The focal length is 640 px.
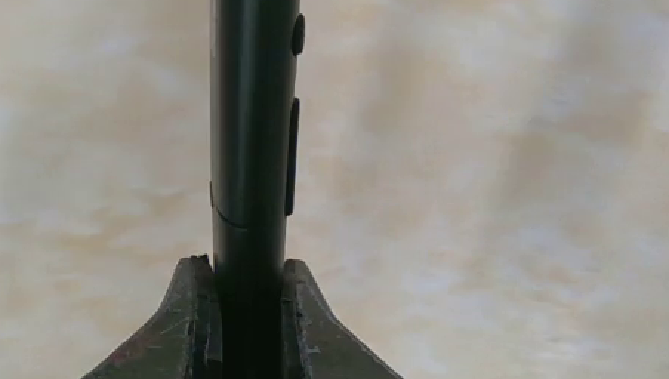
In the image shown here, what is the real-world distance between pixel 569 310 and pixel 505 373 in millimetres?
38

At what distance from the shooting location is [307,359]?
0.087 meters

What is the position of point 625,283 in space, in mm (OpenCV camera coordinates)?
(119, 39, 277)

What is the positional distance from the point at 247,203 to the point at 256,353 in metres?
0.031

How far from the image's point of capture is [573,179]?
11.01 inches

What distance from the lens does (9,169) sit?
0.299 m

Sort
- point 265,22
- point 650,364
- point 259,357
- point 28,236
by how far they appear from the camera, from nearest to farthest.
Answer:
point 265,22, point 259,357, point 650,364, point 28,236

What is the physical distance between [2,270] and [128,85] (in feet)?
0.361

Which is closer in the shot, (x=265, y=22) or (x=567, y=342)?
(x=265, y=22)

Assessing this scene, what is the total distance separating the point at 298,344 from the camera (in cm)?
9.4

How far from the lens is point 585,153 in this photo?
279mm

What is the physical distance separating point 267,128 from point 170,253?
0.666 ft

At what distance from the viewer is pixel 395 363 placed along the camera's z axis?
284 mm

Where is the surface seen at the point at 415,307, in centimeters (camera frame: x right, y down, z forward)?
(3.4, 5.1, 28.3)

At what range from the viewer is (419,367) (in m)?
0.283

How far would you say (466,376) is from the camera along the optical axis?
0.923 feet

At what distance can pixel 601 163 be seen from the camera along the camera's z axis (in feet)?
0.915

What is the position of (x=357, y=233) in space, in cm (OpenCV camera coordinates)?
(0.9, 1.9, 28.6)

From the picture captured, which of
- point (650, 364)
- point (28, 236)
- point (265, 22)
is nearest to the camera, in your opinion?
point (265, 22)

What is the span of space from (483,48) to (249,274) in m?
0.200

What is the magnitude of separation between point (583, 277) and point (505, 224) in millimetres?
38

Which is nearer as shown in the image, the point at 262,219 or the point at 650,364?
the point at 262,219

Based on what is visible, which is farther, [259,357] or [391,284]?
[391,284]
